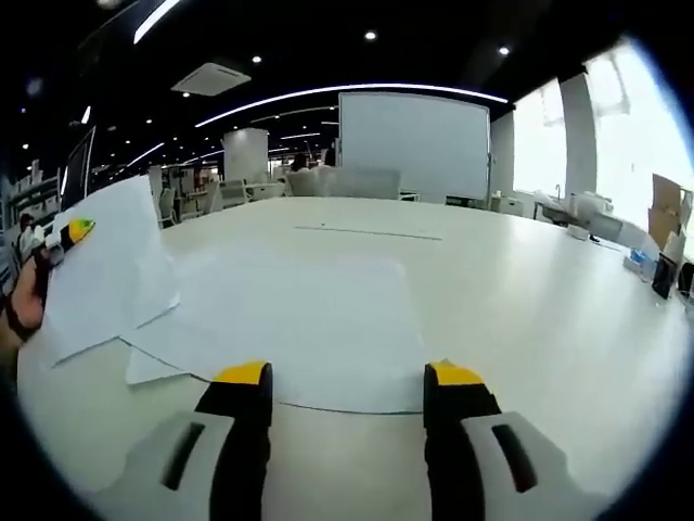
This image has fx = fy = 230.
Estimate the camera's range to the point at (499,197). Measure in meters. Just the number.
2.55
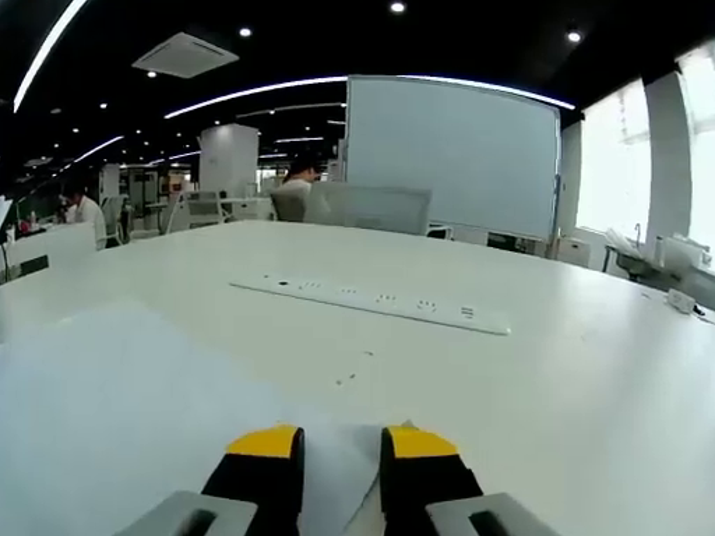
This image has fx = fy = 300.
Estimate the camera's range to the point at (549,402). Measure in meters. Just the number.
0.14
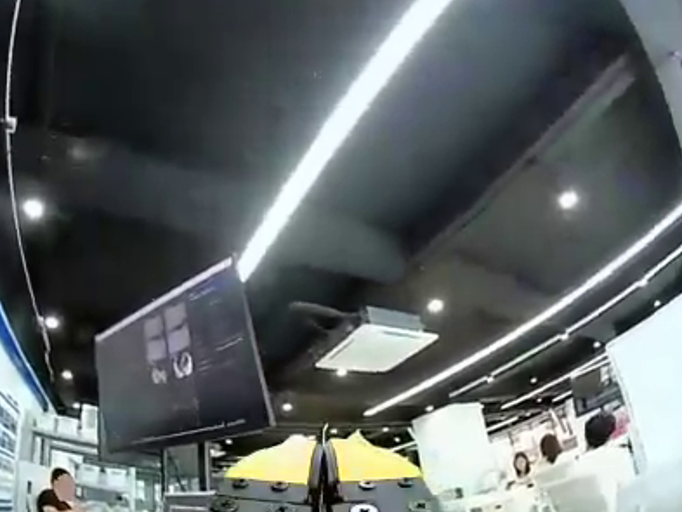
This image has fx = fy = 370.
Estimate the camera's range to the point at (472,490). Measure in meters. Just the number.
5.07
